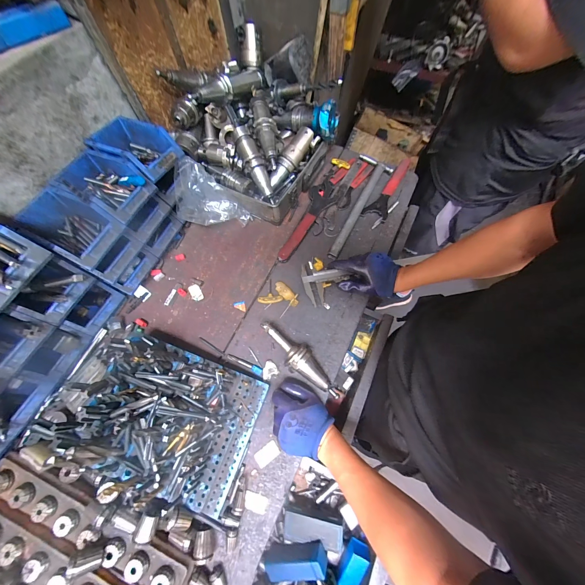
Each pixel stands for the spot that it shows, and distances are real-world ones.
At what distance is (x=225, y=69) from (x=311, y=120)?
270mm

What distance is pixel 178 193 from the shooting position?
57.7 cm

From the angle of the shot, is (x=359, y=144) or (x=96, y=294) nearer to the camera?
(x=96, y=294)

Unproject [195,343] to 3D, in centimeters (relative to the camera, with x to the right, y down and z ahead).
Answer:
(-21.2, 11.2, 55.4)

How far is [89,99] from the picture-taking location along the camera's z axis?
485 millimetres

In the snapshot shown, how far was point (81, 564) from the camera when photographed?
365mm

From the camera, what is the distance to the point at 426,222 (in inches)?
31.71

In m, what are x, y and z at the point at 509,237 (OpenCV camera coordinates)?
(0.329, -0.083, 0.384)

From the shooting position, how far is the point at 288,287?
1.944 ft

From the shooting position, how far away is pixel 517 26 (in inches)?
16.42

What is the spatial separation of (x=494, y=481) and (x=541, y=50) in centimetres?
63.7

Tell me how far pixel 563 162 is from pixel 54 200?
1.107 metres

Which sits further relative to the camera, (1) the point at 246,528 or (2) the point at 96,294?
(2) the point at 96,294

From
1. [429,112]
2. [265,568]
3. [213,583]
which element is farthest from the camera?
[429,112]

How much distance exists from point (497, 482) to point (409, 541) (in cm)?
14.5

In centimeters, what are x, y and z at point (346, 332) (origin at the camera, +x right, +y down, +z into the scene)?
(12.1, 8.9, 56.1)

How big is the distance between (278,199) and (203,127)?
303mm

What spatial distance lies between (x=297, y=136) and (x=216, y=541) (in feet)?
2.773

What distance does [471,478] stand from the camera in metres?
0.246

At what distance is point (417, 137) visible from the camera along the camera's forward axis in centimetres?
131.5

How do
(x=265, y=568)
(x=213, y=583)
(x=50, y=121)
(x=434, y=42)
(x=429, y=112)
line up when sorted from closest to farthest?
(x=213, y=583) < (x=50, y=121) < (x=265, y=568) < (x=434, y=42) < (x=429, y=112)

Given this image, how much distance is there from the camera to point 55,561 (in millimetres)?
383

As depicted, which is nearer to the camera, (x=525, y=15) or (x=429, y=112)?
(x=525, y=15)
